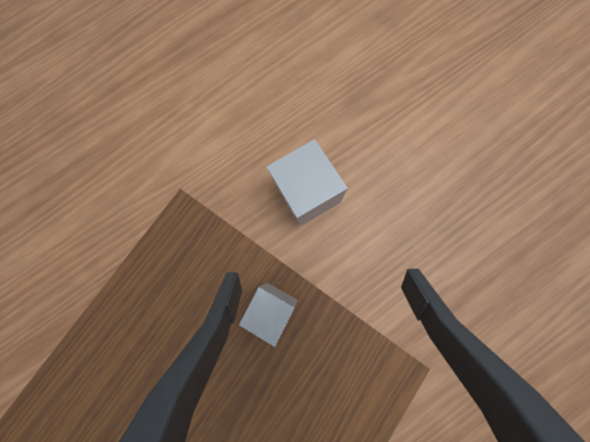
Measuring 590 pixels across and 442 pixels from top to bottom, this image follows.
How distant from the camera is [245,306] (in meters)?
0.222

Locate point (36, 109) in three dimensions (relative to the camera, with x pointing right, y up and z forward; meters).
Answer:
(-0.350, 0.151, 0.290)

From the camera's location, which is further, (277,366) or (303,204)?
(277,366)

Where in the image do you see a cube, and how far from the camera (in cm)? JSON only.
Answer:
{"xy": [268, 313], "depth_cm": 18.4}

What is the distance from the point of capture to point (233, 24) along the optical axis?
0.944ft

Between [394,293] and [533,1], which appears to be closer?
[394,293]

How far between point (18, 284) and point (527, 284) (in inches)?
21.32

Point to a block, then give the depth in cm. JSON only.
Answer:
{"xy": [308, 181], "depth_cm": 18.9}

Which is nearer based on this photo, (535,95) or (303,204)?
(303,204)

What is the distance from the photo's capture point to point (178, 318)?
225mm

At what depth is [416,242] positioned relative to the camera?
219 millimetres

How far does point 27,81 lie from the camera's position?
30.0cm

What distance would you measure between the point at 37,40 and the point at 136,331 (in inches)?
17.39

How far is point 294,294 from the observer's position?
220mm

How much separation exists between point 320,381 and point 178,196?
0.808 feet

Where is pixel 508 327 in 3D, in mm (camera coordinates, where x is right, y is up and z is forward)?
(198, -99, 199)

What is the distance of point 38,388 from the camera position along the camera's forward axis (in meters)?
0.225

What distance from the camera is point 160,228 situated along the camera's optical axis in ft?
0.802

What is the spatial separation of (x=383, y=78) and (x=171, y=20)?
0.987ft
